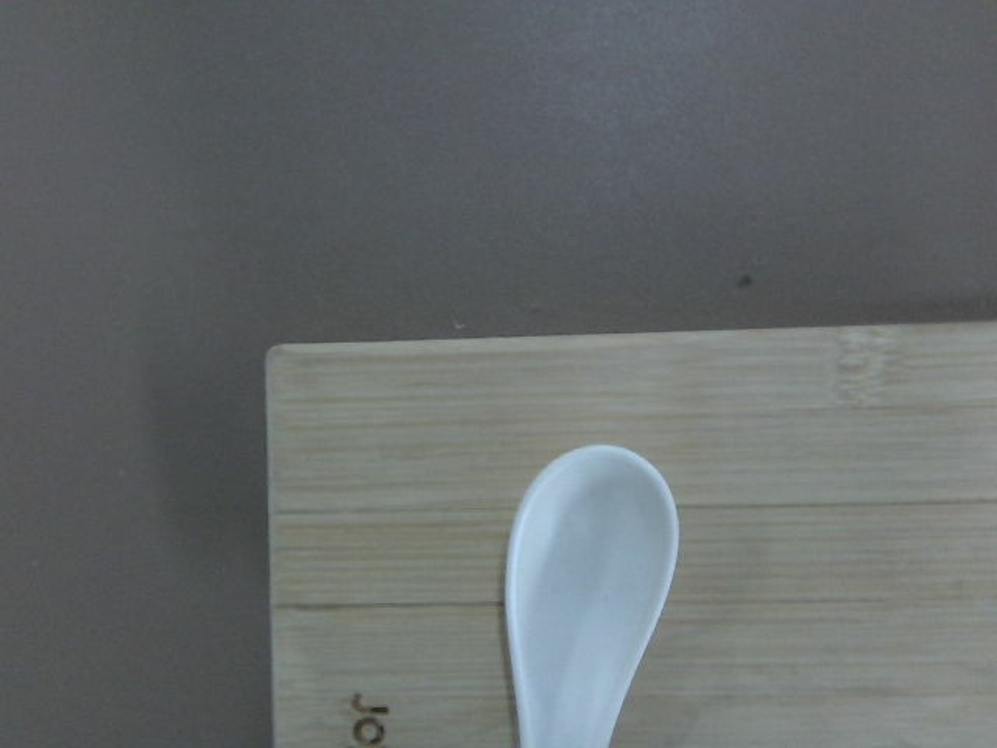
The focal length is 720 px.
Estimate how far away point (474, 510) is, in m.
0.173
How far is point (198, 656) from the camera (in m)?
0.193
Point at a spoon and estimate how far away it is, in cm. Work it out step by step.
Position in the image: (594, 544)
Edge pixels: (505, 596), (665, 596)
Apparent span = 665 - 505 = 160 px
Real span ≈ 3.8 cm
Distance from the camera = focal length × real span / apparent span = 720 × 3.8 / 160 = 17.1 cm
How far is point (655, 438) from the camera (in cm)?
17.2
